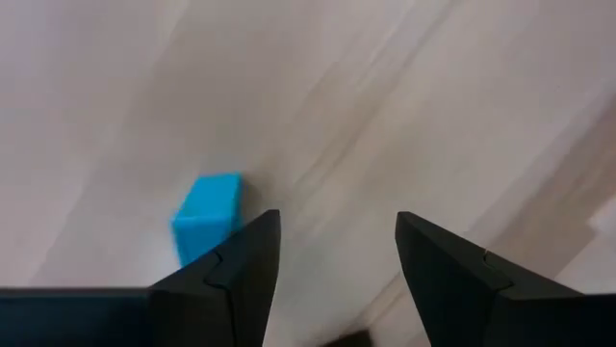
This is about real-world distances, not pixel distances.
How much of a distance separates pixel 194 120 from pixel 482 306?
0.103m

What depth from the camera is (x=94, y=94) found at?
107 millimetres

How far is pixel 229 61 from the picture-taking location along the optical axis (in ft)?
0.351

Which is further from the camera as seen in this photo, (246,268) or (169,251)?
(169,251)

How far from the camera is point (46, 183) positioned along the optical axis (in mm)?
115

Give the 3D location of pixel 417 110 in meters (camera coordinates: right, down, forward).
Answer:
(0.041, -0.025, 0.119)

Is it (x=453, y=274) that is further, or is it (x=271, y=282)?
(x=271, y=282)

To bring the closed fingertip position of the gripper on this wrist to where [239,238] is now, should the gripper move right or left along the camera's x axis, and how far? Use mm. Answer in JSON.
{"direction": "left", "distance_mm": 29}

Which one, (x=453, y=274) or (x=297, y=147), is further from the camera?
(x=297, y=147)

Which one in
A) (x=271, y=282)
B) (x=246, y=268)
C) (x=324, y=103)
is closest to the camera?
(x=246, y=268)

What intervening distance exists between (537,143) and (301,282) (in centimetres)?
11.7

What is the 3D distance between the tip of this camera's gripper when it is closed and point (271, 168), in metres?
0.035

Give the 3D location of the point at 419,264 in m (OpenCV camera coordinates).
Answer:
(0.031, 0.025, 0.088)

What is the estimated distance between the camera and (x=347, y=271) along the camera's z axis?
0.141 m

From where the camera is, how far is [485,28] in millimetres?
111

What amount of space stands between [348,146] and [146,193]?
8.0 cm

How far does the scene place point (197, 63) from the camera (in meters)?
0.106

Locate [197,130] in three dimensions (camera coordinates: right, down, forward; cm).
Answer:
(-4.1, -1.7, 11.4)

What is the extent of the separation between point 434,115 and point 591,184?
3.29 inches

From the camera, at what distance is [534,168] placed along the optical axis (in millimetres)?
132

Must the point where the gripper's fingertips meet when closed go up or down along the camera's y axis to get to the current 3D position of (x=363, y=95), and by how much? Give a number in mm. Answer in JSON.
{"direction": "up", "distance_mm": 49}

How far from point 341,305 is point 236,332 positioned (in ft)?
0.307

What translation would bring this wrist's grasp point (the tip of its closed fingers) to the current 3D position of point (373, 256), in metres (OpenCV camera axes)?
(0.019, 0.017, 0.030)

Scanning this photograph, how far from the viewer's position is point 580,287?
15.8 cm

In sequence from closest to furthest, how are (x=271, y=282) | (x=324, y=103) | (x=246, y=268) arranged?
1. (x=246, y=268)
2. (x=271, y=282)
3. (x=324, y=103)

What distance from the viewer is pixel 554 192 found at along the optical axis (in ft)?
0.449

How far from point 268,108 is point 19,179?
95 millimetres
